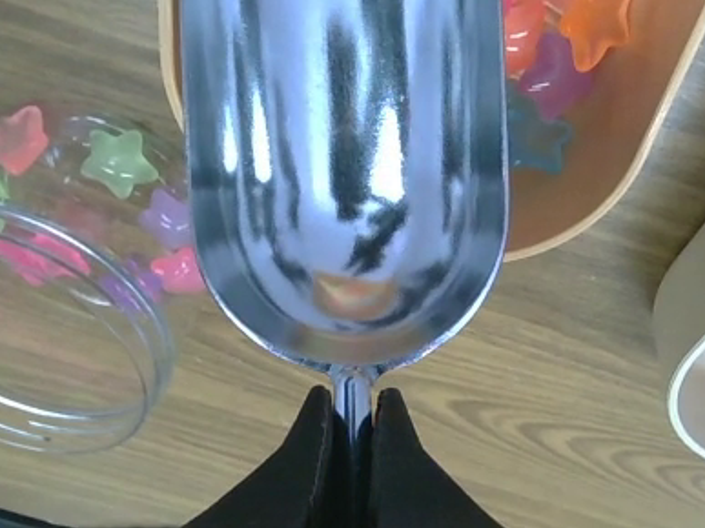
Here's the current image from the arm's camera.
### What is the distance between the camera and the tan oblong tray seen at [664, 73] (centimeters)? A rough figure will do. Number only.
14

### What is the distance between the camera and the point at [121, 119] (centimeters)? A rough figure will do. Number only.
21

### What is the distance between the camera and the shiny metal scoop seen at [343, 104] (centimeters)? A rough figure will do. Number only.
10

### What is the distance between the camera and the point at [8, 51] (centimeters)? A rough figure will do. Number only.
21

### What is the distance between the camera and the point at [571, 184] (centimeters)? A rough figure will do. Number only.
17

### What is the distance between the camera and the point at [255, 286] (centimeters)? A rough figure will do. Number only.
11

